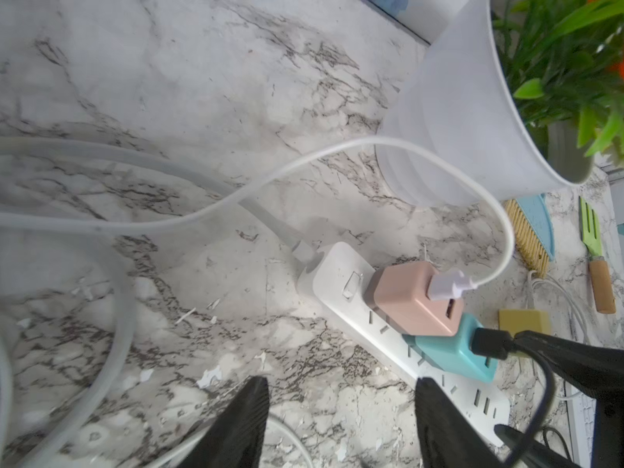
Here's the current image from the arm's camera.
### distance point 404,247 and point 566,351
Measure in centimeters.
12.9 cm

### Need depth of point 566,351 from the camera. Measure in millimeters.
128 mm

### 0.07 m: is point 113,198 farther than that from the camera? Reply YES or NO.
YES

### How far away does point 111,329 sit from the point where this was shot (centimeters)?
14.3 cm

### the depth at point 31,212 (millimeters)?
140 mm

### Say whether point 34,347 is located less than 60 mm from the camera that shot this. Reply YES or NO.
NO

